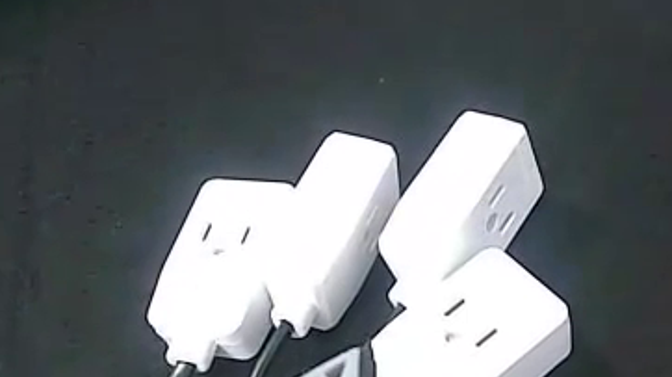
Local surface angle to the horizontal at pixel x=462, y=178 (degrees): 1
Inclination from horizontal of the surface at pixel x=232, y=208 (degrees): 4
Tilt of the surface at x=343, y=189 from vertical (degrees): 90
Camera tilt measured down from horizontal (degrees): 44
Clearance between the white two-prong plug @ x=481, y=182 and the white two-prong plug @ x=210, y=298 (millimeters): 34
